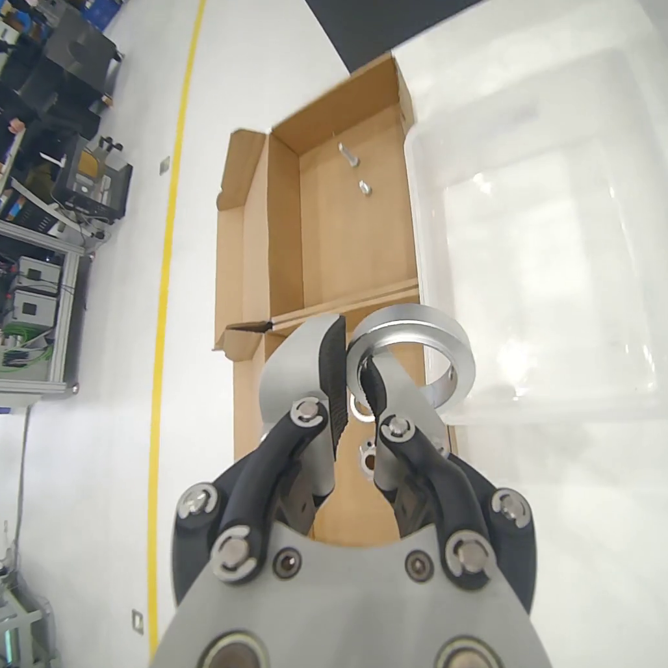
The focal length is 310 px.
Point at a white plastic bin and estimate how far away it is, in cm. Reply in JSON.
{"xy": [552, 236], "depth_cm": 32.2}
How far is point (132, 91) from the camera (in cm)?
280.8
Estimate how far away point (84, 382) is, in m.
2.332
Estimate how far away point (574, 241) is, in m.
0.311
